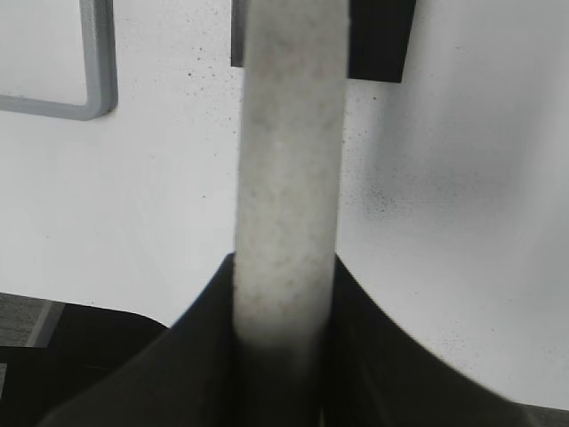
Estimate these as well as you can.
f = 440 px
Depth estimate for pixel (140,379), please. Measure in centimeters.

The distance between the lens and pixel (140,379) is 6.6cm.

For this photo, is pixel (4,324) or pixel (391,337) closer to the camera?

Between pixel (4,324) and pixel (391,337), the one more in the foreground is pixel (391,337).

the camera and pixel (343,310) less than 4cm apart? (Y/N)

N.

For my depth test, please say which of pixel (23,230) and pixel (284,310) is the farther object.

Between pixel (23,230) and pixel (284,310), the one lying at greater depth is pixel (23,230).

